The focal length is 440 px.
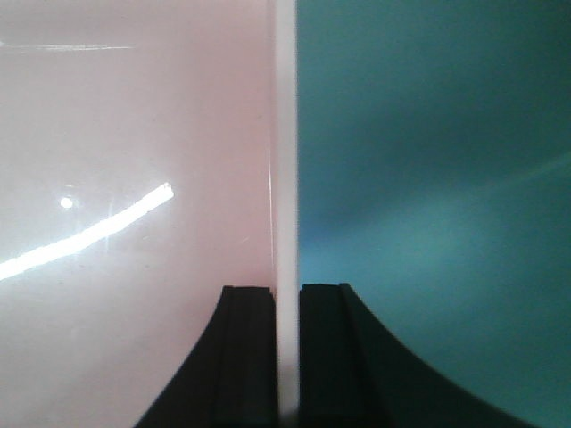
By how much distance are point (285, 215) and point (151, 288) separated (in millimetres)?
85

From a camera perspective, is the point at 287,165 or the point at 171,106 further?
the point at 171,106

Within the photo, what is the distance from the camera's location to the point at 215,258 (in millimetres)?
173

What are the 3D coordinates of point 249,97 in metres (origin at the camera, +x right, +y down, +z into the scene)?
(-0.015, -0.041, 0.180)

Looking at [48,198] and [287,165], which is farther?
[48,198]

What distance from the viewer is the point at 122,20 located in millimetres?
172

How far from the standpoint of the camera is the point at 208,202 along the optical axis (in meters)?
0.172

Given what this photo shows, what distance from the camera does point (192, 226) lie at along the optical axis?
6.71 inches

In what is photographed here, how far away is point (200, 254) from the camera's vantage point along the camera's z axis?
0.563 ft

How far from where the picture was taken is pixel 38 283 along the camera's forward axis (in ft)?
0.555

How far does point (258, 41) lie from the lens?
18.1 cm

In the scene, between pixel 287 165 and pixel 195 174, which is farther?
pixel 195 174

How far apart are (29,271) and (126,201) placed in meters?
0.045

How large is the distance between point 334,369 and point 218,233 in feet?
0.334

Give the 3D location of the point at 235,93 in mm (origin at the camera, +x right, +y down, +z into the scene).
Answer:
(-20, -42, 177)

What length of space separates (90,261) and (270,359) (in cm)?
11.3

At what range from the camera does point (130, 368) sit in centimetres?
16.9

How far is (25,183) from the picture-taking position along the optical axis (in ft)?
0.556

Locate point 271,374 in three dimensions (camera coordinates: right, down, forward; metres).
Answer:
(-0.002, 0.031, 0.077)

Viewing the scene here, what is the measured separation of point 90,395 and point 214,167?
0.098 metres
